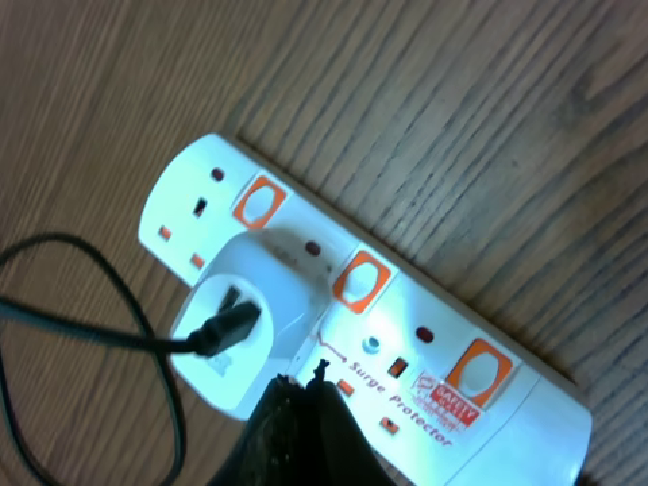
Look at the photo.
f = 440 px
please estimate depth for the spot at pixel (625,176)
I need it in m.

Maybe 0.157 m.

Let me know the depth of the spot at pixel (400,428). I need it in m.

Close to 0.173 m.

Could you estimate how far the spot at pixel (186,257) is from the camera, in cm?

It's roughly 20.1 cm from the lens.

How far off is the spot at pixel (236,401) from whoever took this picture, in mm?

Somewhere near 161 mm.

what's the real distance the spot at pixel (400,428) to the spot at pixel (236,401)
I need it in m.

Estimated: 0.065 m.

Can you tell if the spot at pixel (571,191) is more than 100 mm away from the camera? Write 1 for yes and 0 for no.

1

